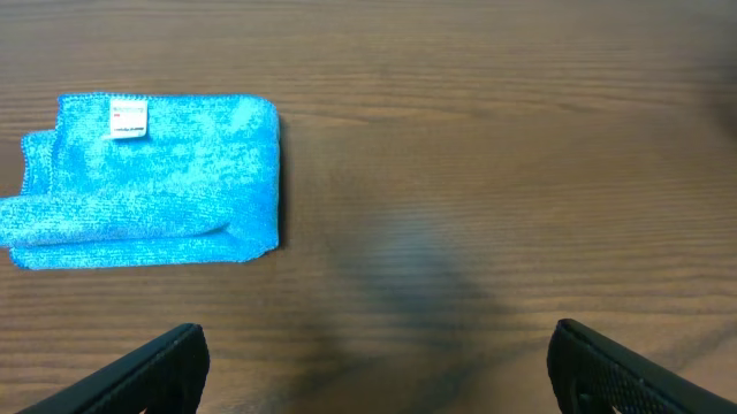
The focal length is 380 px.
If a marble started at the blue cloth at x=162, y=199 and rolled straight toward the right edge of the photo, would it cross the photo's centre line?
yes
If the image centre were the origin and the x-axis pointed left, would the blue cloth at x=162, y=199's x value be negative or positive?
positive
